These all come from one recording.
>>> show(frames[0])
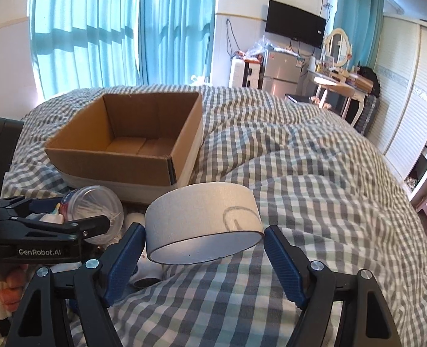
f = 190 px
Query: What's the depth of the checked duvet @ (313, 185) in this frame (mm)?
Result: 240 mm.
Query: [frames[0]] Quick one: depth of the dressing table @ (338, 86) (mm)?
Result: 1111 mm.
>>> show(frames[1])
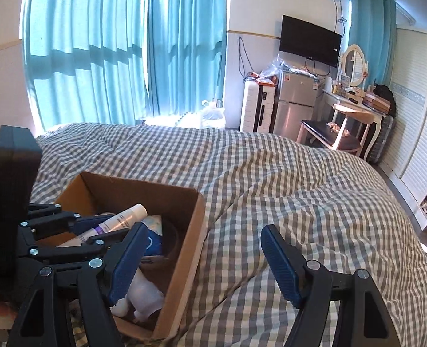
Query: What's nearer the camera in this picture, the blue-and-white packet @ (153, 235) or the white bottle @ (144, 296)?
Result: The white bottle.
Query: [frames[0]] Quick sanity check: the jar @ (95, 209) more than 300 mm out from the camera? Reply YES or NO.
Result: NO.
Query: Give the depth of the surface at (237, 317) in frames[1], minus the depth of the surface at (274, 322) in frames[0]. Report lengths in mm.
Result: 93 mm.
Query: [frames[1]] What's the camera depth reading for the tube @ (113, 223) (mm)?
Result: 174 mm.
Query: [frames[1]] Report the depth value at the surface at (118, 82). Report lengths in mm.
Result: 1414 mm.
